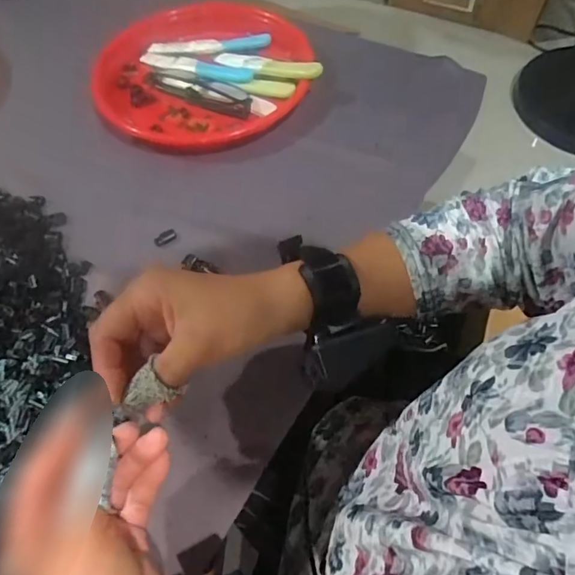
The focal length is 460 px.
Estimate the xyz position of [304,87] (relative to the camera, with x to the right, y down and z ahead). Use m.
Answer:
(0.019, -0.228, 0.523)

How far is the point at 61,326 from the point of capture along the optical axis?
374 millimetres

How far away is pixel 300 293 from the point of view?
288 millimetres

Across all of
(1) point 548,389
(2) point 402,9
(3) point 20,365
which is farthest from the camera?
(2) point 402,9

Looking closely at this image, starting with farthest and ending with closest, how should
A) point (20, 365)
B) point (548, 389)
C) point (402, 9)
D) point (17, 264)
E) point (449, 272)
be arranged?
point (402, 9), point (17, 264), point (20, 365), point (449, 272), point (548, 389)

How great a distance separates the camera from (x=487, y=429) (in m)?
0.21

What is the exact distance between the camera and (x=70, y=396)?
1.169ft

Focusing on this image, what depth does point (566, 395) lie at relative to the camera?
200 millimetres

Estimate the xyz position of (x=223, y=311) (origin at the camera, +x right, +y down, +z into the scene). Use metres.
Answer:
(-0.038, 0.014, 0.269)

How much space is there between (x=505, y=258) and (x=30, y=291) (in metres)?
0.38

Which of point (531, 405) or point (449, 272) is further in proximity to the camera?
point (449, 272)

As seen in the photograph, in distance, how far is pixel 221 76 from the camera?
54.9 centimetres

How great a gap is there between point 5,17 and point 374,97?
574 mm

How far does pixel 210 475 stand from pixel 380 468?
0.12m

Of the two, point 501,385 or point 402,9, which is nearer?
point 501,385

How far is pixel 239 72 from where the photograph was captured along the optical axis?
545 mm

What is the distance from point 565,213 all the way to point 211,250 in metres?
0.28

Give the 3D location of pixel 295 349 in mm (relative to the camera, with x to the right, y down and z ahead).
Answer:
(6, 51, 377)

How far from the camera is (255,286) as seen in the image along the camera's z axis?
0.934 ft

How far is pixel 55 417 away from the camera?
34.9 cm

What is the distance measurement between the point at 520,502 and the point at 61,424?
1.025ft

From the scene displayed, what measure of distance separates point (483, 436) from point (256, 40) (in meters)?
0.56

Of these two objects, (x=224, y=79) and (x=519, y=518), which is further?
(x=224, y=79)
